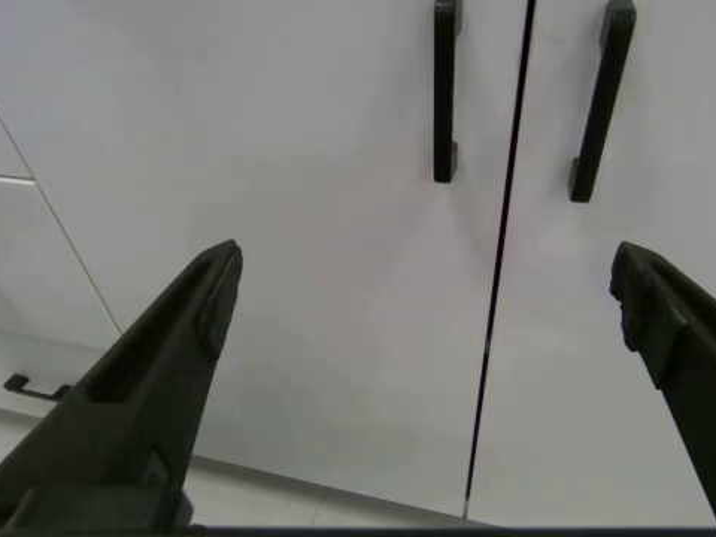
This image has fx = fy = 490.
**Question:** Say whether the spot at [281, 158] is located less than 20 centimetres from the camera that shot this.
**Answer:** no

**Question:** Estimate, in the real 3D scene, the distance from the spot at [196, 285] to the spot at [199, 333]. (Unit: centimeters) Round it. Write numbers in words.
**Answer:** one centimetre

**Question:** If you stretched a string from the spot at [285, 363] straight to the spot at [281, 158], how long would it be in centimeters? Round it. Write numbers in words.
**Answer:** twenty-three centimetres

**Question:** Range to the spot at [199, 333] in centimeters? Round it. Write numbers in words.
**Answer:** ten centimetres

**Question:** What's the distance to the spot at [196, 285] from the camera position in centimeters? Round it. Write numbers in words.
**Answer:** eleven centimetres

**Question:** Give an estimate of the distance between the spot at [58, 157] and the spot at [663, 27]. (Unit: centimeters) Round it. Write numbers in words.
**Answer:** forty-two centimetres

